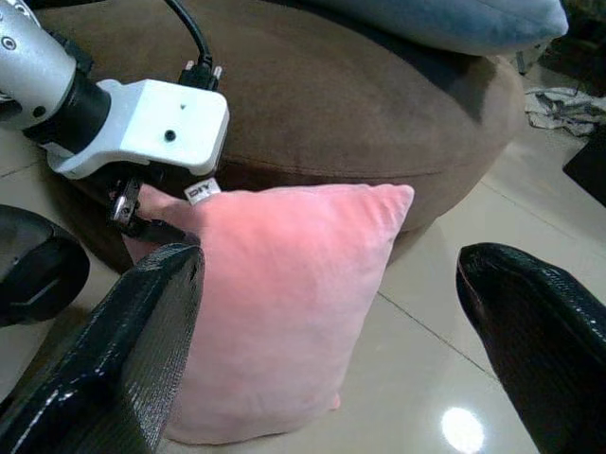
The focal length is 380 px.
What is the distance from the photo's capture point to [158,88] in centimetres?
21.3

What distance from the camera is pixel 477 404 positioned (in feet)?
2.101

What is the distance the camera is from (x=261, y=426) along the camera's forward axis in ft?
1.456

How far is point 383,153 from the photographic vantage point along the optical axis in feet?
1.320

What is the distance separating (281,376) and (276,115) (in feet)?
0.830

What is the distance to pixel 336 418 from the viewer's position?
0.560 metres

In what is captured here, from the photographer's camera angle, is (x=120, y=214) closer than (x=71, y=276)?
Yes

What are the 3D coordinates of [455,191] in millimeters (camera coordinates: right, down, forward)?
(220, -43, 542)

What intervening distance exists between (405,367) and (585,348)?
64.2cm

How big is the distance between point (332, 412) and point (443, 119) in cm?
43.3

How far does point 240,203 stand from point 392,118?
193 mm

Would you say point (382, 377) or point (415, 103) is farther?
point (382, 377)

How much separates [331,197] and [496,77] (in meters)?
0.367

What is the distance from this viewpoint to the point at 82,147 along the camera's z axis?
0.215 meters

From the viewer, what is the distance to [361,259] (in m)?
0.359

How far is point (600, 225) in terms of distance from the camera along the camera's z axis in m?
1.081

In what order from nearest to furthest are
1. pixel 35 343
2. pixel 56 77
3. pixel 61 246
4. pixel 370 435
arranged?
pixel 56 77 → pixel 61 246 → pixel 35 343 → pixel 370 435

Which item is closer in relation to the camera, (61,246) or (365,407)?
(61,246)

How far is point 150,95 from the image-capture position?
211 millimetres

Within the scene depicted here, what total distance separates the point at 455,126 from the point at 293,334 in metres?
0.302

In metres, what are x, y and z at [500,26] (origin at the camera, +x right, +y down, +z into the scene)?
(0.207, -0.201, 0.393)

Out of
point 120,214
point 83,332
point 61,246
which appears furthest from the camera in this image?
point 61,246

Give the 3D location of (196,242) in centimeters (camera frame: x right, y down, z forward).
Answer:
(-8.2, 1.6, 30.3)
